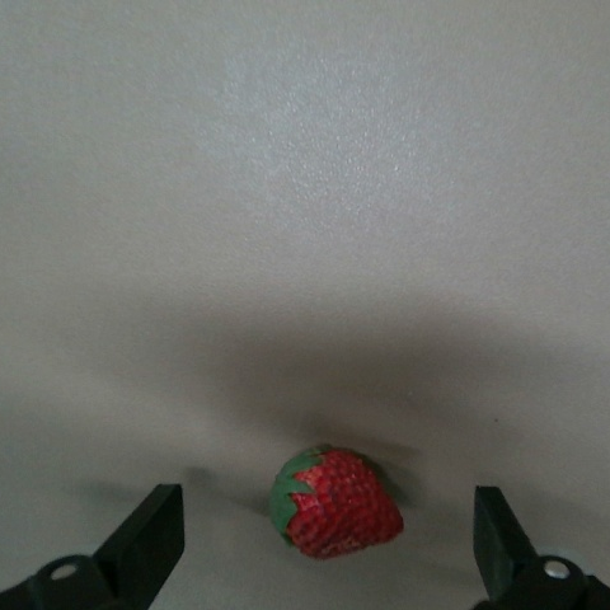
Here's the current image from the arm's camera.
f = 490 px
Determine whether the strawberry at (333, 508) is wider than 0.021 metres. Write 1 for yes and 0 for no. 1
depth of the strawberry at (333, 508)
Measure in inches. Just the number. 5.6
